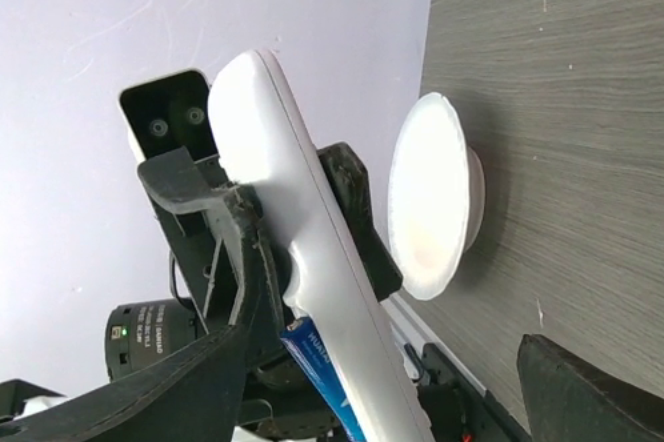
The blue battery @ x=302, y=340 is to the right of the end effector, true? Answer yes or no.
no
